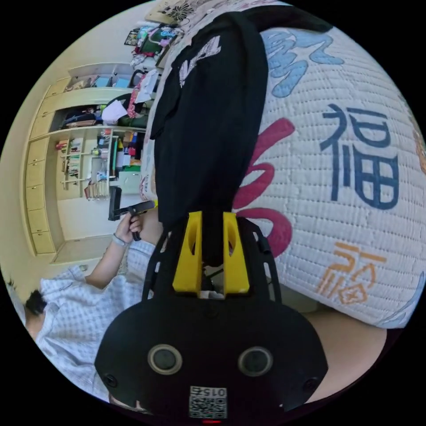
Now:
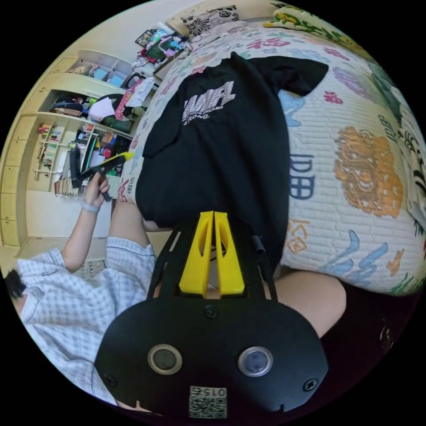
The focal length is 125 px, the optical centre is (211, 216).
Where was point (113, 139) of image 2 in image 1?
[134, 136]
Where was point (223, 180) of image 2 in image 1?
[233, 164]
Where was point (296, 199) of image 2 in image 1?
[372, 199]
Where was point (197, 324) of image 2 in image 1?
on the gripper
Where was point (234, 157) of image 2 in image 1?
[246, 122]
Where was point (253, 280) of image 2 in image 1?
on the gripper
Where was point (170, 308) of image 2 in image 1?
on the gripper
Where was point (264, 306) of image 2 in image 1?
on the gripper
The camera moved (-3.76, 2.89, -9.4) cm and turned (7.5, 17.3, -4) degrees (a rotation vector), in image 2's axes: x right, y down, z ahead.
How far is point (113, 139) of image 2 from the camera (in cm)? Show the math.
Same point in image 1: (134, 136)
Lens distortion: too large to triangulate
Depth: about 135.7 cm
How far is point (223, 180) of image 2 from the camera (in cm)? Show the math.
Same point in image 1: (233, 164)
Lens distortion: small
Without the rotation = (233, 164) rotated by (-7.5, -17.3, 4) degrees = (198, 183)
Shift in x = 198 - 223 = -25 px
Pixels from centre = 198 - 211 = -13 px
Depth = (focal length * move right - pixels from centre * move ahead) / shift = (125 * (-3.76) - (-13) * (-9.4)) / (-25) = (-470 - 122.2) / (-25) = -592.2 / (-25) = 23.7 cm
